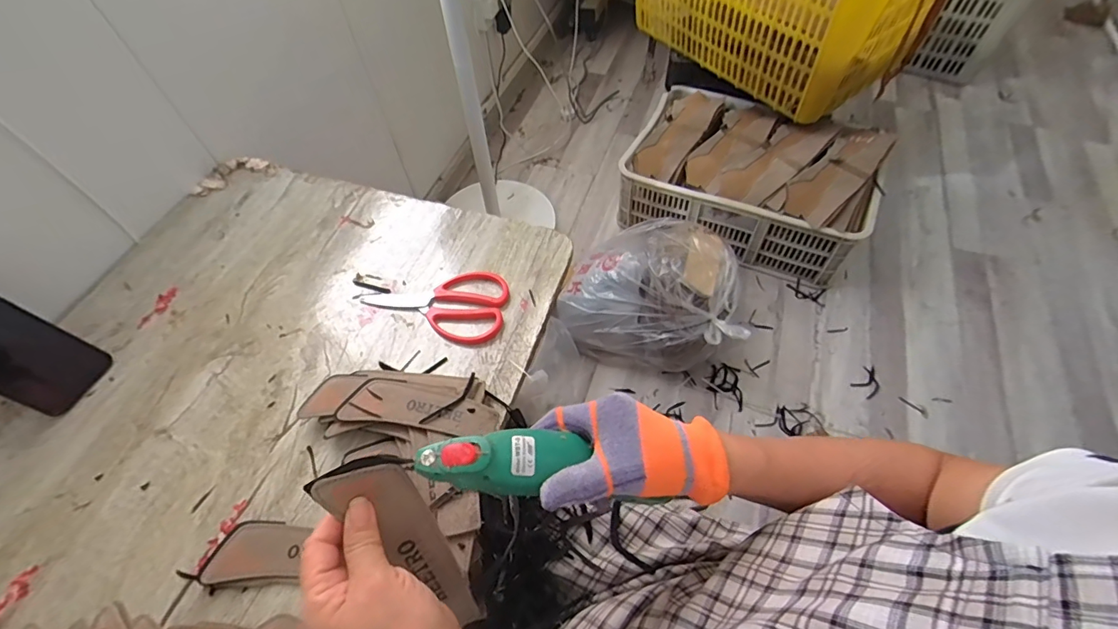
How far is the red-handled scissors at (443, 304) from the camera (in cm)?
60.4
